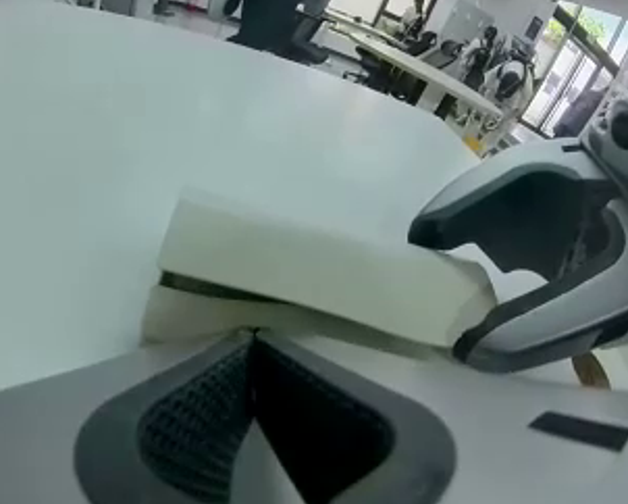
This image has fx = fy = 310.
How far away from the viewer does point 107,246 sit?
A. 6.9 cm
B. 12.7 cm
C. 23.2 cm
B

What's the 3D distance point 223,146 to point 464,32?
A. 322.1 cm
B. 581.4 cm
B

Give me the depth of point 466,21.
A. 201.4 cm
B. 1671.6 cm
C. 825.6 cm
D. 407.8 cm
D

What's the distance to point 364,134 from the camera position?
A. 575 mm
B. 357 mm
B

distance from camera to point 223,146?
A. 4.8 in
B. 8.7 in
B

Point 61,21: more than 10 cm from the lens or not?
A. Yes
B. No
A

